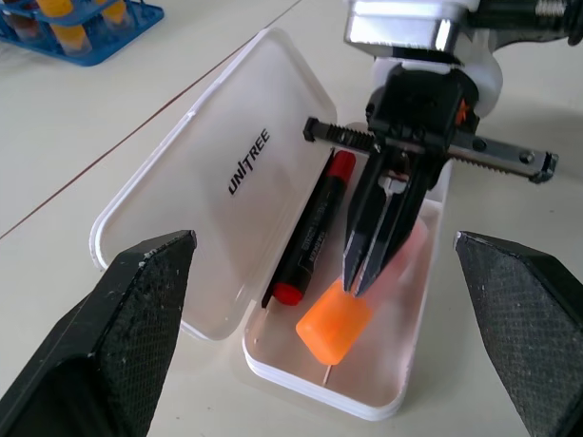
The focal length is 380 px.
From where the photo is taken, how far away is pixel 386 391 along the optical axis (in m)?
0.19

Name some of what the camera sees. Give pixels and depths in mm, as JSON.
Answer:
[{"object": "chunky highlighter", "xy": [333, 324], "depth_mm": 168}, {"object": "open pencil case", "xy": [214, 178], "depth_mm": 201}, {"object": "red marker", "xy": [314, 231], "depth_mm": 226}]

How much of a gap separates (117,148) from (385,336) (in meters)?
0.25

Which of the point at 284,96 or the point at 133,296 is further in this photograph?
the point at 284,96

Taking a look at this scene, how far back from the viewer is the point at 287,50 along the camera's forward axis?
25.8cm

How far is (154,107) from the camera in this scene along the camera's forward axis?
1.117 ft

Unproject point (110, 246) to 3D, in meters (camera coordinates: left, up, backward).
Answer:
(0.074, -0.012, -0.154)

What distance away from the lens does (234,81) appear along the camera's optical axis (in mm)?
220

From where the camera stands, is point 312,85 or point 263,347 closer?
point 263,347

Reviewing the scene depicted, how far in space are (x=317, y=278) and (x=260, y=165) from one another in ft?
0.25

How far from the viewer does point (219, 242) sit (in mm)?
197

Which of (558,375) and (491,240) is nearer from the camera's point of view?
(558,375)

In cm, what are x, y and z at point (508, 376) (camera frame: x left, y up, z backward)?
(-4.5, -3.3, -7.8)

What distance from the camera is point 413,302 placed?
0.701 feet

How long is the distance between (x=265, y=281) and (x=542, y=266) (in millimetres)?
153

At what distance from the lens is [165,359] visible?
7.9cm

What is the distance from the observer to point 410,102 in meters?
0.16

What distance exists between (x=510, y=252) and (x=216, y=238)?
146 millimetres
